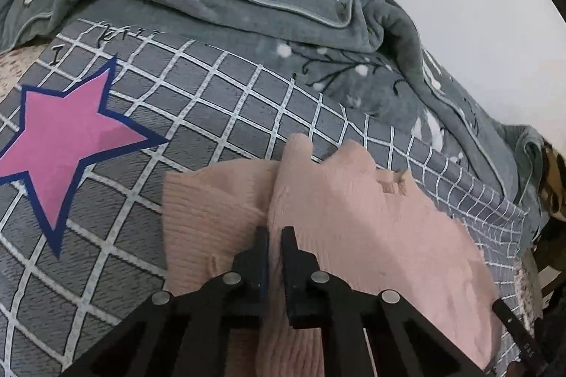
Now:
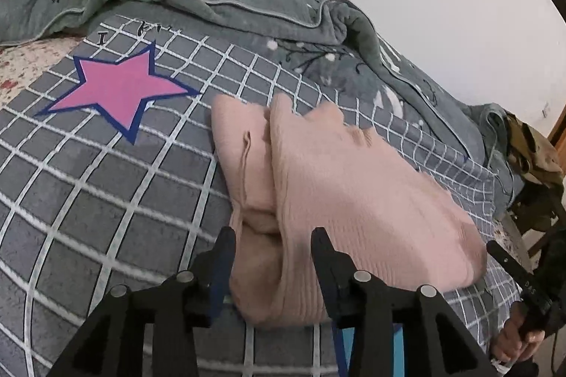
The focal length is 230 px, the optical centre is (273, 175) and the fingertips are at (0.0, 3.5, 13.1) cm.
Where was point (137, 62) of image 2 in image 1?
[88, 91]
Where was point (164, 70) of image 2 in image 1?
[119, 102]
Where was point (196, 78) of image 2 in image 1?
[163, 113]
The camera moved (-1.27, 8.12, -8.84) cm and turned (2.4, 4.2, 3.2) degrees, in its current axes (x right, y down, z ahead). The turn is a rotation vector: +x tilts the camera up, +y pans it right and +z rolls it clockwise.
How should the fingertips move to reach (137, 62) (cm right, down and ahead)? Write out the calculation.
Same point in image 1: (88, 91)
Lens distortion: too large to triangulate
Depth by eye ≈ 22.8 cm
Right of the camera ≈ -17.3 cm
Down from the camera ≈ -14.3 cm
From the fingertips = (right, down, depth) - fingertips = (-17.3, -14.3, 22.8) - (0.0, 3.5, 13.1) = (-17.3, -17.8, 9.7) cm
Would the fingertips close on that exact spot? no
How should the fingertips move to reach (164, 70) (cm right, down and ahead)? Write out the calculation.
Same point in image 1: (119, 102)
Lens distortion: too large to triangulate
Depth by eye ≈ 24.2 cm
Right of the camera ≈ -13.7 cm
Down from the camera ≈ -13.2 cm
From the fingertips = (right, down, depth) - fingertips = (-13.7, -13.2, 24.2) - (0.0, 3.5, 13.1) = (-13.7, -16.7, 11.1) cm
Would the fingertips close on that exact spot? no
